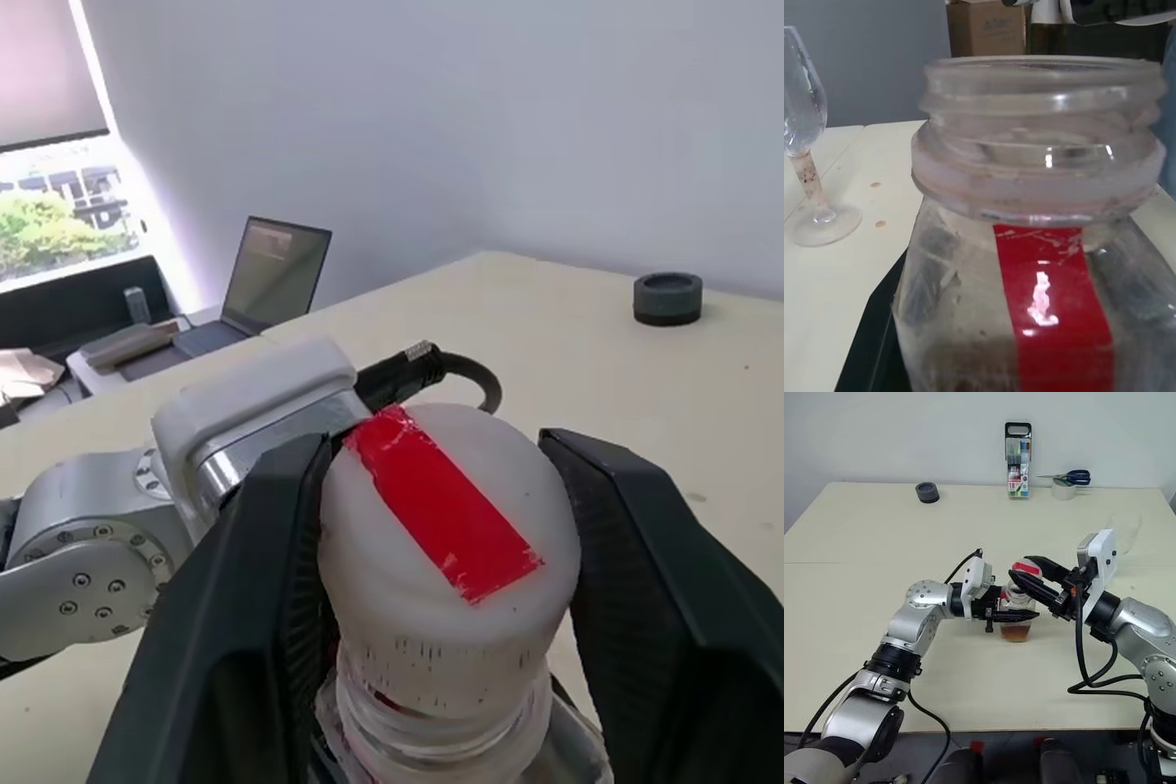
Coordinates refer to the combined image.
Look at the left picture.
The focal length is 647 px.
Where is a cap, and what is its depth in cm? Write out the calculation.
Position in the image: (443, 521)
Endpoints: (449, 404), (449, 717)
Span in pixels = 717 - 404 = 313 px
True span: about 4.2 cm
Depth = focal length * true span / span in pixels = 647 * 4.2 / 313 = 8.7 cm
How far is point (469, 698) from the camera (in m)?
0.081
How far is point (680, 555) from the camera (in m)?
0.065
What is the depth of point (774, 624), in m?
0.061
